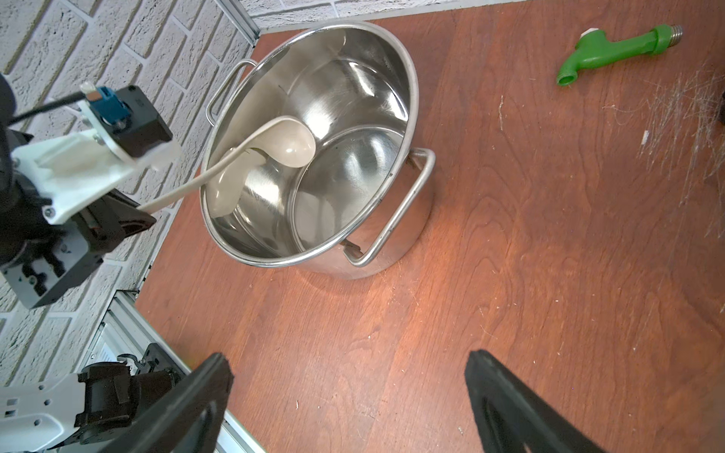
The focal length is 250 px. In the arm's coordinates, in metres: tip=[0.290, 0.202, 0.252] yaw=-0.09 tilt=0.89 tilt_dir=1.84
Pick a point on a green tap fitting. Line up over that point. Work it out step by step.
Green tap fitting: pixel (597, 52)
Where the gripper would land: (434, 336)
Error right in the image ≈ 0.224 m
Error up in the image ≈ 0.299 m
Image right, in the arm's axes = (cos(yaw), sin(yaw)) = (cos(-0.09), sin(-0.09)) = (0.996, -0.090)
Image up, in the arm's axes = (-sin(yaw), cos(yaw)) = (0.090, 0.996)
Move = error right * image right + error up * image up = 0.224 * (0.996, -0.090) + 0.299 * (0.090, 0.996) = (0.250, 0.278) m
Goal = tip + move = (0.290, 0.202) + (0.250, 0.278) = (0.540, 0.480) m
Length of the move = sqrt(0.250^2 + 0.278^2) = 0.374 m
Lined up before the move (within 0.02 m)? 0.374 >= 0.02, so no
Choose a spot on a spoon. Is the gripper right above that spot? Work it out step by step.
Spoon: pixel (283, 137)
Where the gripper would land: (434, 336)
Error right in the image ≈ -0.160 m
Error up in the image ≈ 0.235 m
Image right, in the arm's axes = (cos(yaw), sin(yaw)) = (cos(-0.09), sin(-0.09)) = (0.996, -0.090)
Image up, in the arm's axes = (-sin(yaw), cos(yaw)) = (0.090, 0.996)
Move = error right * image right + error up * image up = -0.160 * (0.996, -0.090) + 0.235 * (0.090, 0.996) = (-0.138, 0.248) m
Goal = tip + move = (0.290, 0.202) + (-0.138, 0.248) = (0.152, 0.450) m
Length of the move = sqrt((-0.138)^2 + 0.248^2) = 0.284 m
Lined up (within 0.02 m)? 0.284 >= 0.02, so no
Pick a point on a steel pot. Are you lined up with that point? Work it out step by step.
Steel pot: pixel (326, 203)
Where the gripper would land: (434, 336)
Error right in the image ≈ -0.150 m
Error up in the image ≈ 0.184 m
Image right, in the arm's axes = (cos(yaw), sin(yaw)) = (cos(-0.09), sin(-0.09)) = (0.996, -0.090)
Image up, in the arm's axes = (-sin(yaw), cos(yaw)) = (0.090, 0.996)
Move = error right * image right + error up * image up = -0.150 * (0.996, -0.090) + 0.184 * (0.090, 0.996) = (-0.133, 0.197) m
Goal = tip + move = (0.290, 0.202) + (-0.133, 0.197) = (0.157, 0.399) m
Length of the move = sqrt((-0.133)^2 + 0.197^2) = 0.238 m
Lined up (within 0.02 m)? 0.238 >= 0.02, so no
